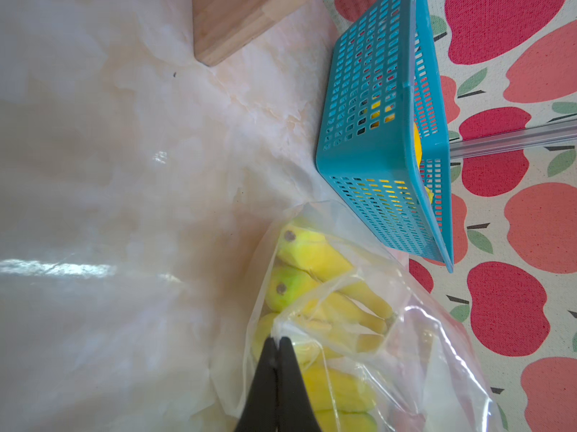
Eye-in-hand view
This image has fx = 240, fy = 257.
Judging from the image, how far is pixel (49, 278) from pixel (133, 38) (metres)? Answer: 0.119
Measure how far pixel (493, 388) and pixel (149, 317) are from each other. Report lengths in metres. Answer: 0.743
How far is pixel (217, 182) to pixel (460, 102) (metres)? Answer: 0.600
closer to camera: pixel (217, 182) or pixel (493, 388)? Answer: pixel (217, 182)
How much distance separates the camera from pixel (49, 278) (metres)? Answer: 0.095
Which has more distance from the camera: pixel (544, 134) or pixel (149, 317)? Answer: pixel (544, 134)
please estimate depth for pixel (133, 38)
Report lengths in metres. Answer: 0.125
